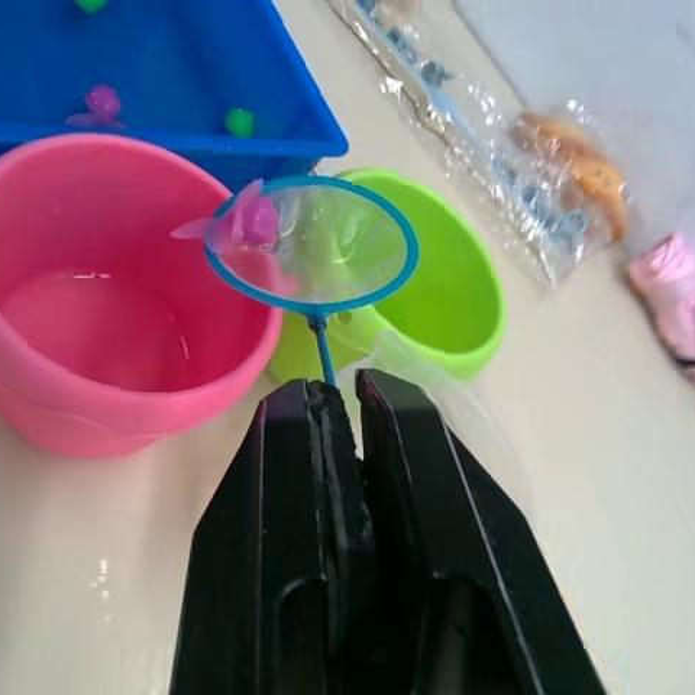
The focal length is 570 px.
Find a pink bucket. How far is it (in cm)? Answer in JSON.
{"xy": [107, 336], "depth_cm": 23.2}
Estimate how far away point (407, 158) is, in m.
0.45
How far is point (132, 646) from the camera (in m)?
0.20
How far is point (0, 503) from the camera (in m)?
0.20
